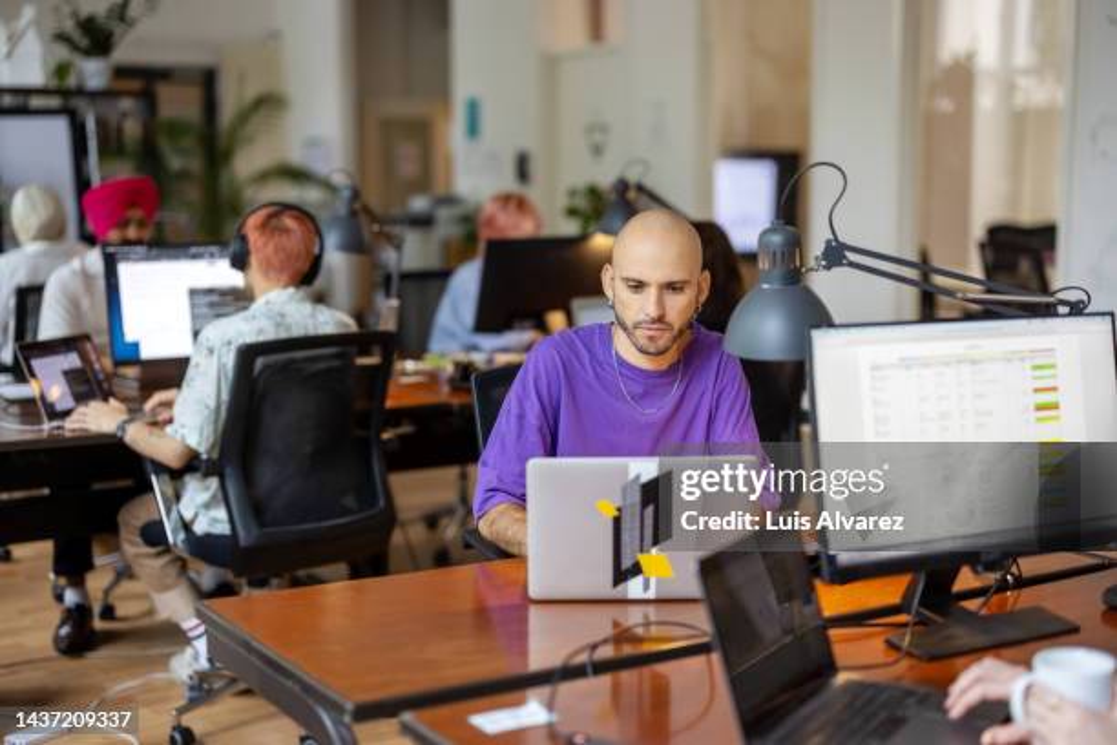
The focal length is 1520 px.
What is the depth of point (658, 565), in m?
2.377
